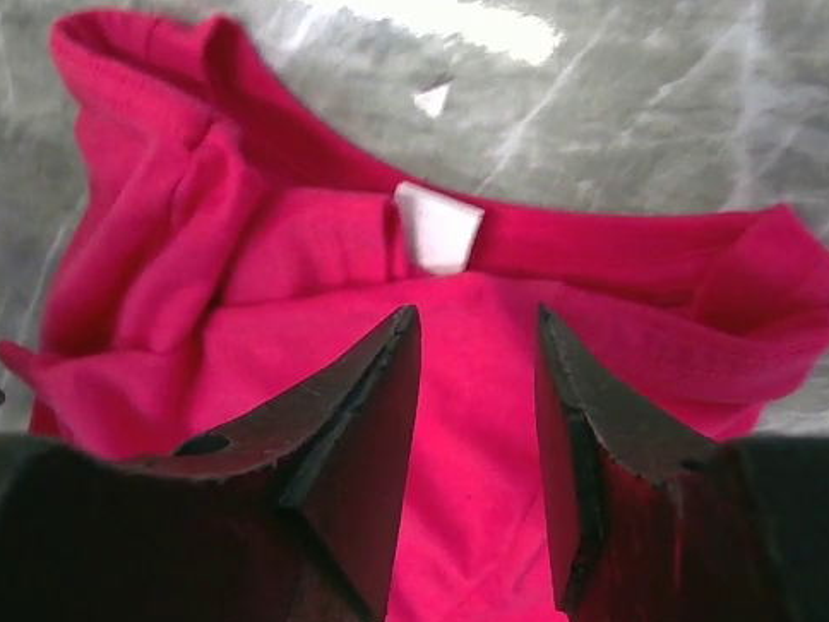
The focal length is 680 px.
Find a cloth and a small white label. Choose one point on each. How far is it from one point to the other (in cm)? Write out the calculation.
Cloth: pixel (235, 254), depth ≈ 19.3 cm
Small white label: pixel (441, 223), depth ≈ 19.1 cm
Gap in the image plane ≈ 6.0 cm
Depth gap = 19.3 − 19.1 = 0.2 cm
Distance = √(gap in the image plane² + depth gap²) = √(6.0² + 0.2²) = 6.0 cm
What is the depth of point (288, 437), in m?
0.078
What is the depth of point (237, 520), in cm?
5.2
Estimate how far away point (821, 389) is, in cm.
19.8
